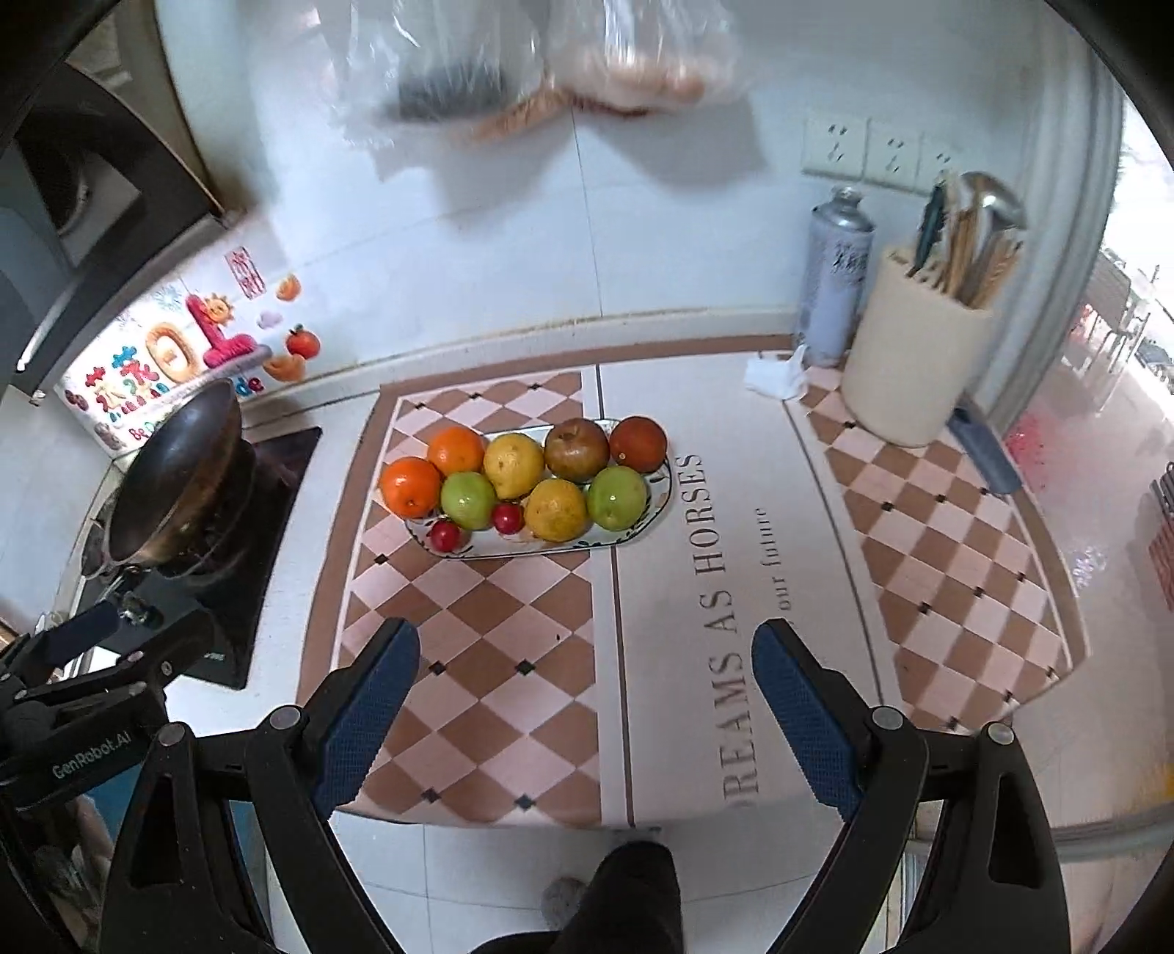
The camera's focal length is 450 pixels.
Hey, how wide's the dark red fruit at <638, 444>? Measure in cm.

It measures about 5.6 cm.

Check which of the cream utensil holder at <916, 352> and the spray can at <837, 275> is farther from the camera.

The spray can, I'd say.

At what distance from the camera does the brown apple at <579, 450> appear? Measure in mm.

Estimated at 426 mm.

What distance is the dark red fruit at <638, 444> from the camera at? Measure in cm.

Roughly 41.7 cm from the viewpoint.

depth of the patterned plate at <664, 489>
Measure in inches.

About 17.0 in from the camera.

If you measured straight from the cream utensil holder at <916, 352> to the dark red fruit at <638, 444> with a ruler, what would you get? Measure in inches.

Around 12.4 in, point to point.

